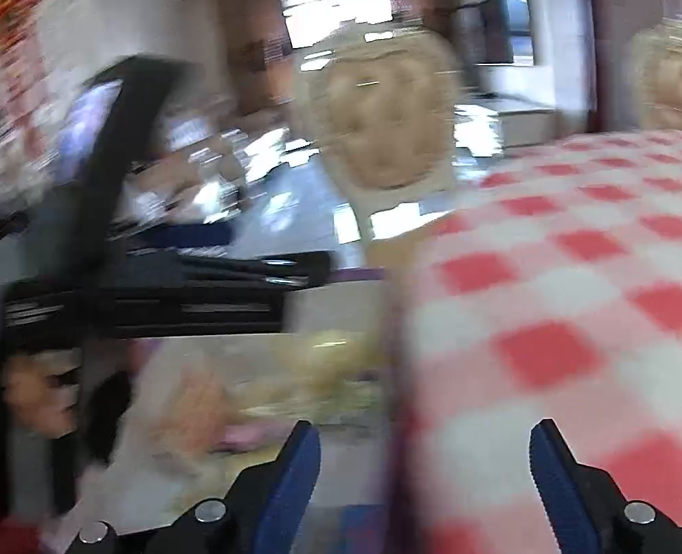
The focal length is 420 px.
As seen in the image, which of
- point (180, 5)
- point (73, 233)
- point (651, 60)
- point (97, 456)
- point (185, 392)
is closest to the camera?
point (73, 233)

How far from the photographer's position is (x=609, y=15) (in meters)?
1.954

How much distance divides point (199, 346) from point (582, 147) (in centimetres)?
69.1

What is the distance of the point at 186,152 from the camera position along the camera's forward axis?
2872 mm

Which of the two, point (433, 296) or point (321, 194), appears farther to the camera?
point (321, 194)

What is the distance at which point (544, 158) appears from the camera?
0.600m

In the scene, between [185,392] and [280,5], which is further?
[280,5]

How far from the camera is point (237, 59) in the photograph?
15.281 feet

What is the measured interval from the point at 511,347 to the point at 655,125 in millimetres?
1281

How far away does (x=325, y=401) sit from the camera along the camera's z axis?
0.403 meters

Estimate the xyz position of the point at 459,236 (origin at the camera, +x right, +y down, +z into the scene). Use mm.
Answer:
(116, -41, 406)

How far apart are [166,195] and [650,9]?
3.487m

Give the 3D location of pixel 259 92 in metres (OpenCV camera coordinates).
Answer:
(-1.076, -2.275, 4.847)

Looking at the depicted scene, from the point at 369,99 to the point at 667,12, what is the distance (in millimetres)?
2780

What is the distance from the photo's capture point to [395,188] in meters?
1.163

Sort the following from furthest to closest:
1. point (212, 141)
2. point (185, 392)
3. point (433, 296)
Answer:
point (212, 141) → point (185, 392) → point (433, 296)

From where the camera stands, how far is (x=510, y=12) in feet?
9.800

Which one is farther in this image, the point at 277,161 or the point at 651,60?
the point at 277,161

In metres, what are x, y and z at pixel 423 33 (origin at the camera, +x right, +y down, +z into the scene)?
(0.213, -0.753, 1.132)

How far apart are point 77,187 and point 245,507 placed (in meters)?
0.124

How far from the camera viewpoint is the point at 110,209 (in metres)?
0.142

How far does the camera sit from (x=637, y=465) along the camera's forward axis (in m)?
0.151

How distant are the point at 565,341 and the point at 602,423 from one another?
0.236 feet
